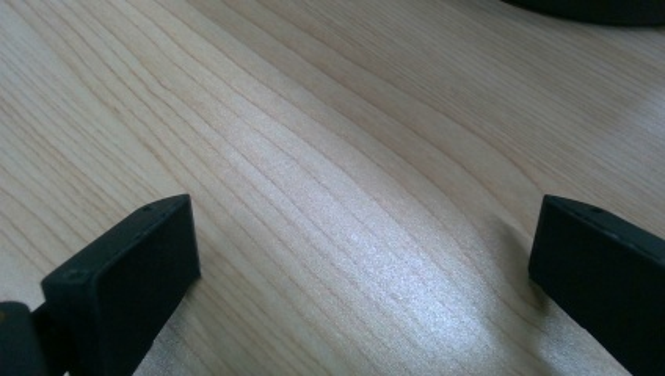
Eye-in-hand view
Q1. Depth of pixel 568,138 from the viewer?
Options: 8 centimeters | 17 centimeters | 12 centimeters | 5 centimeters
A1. 12 centimeters

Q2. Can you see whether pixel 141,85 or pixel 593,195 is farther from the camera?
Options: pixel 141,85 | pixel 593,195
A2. pixel 141,85

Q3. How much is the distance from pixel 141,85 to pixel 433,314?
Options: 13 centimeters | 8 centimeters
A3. 13 centimeters

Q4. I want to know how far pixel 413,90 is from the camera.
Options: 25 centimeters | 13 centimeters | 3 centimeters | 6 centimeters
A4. 13 centimeters

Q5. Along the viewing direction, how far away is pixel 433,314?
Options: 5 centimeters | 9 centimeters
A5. 9 centimeters

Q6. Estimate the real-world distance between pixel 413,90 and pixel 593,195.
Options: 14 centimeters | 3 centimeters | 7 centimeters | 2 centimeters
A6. 7 centimeters

